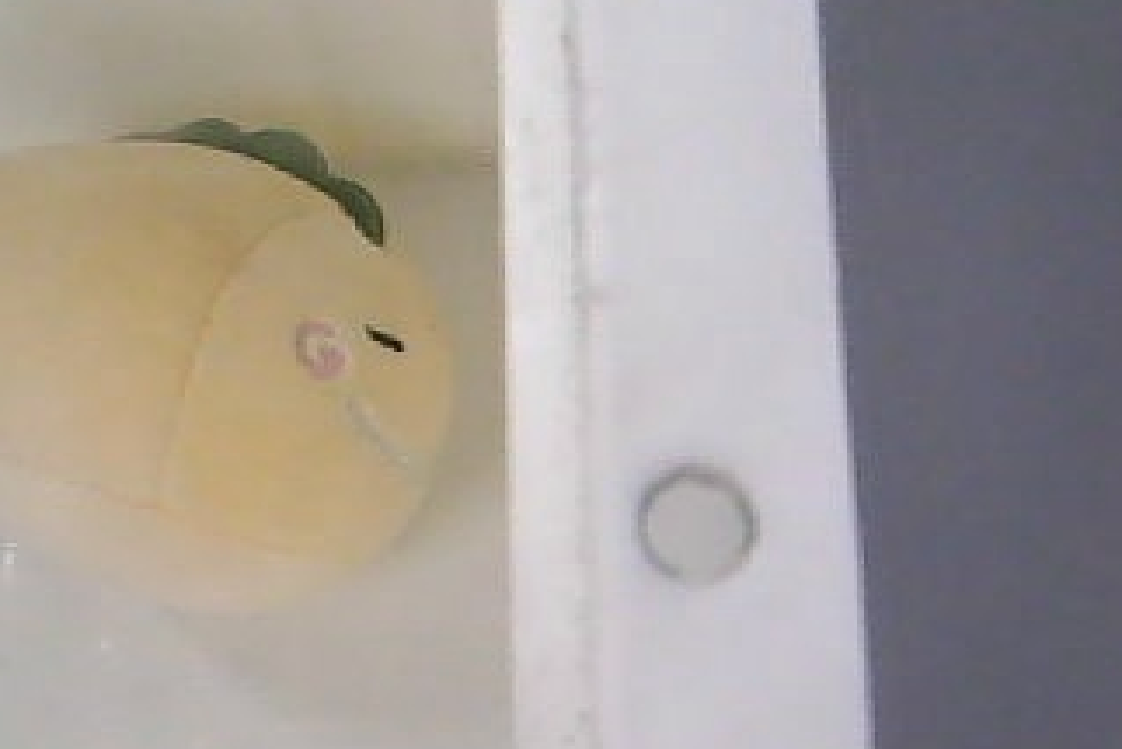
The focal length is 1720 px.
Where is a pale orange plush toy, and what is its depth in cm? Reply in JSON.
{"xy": [175, 364], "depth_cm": 26.9}
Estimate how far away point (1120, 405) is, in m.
1.011
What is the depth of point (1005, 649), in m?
1.070
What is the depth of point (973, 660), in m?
1.122
